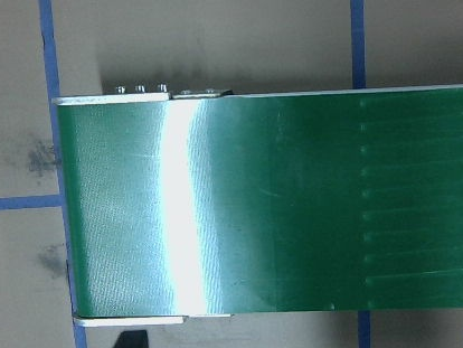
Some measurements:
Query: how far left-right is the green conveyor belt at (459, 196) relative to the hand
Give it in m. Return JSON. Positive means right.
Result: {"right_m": 0.119}
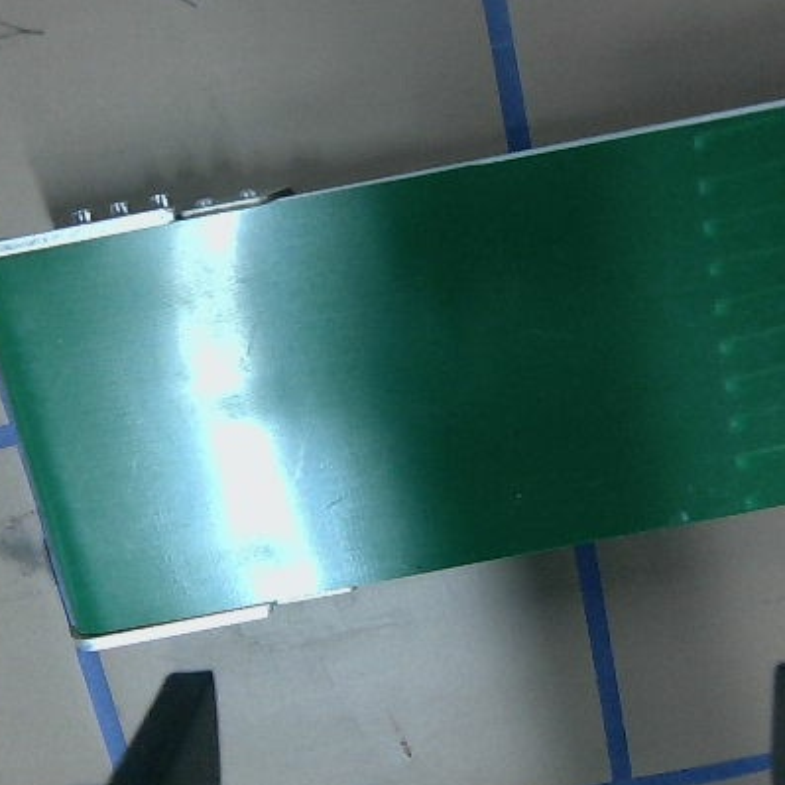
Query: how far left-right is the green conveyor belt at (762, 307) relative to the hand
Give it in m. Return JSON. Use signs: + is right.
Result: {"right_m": 0.117}
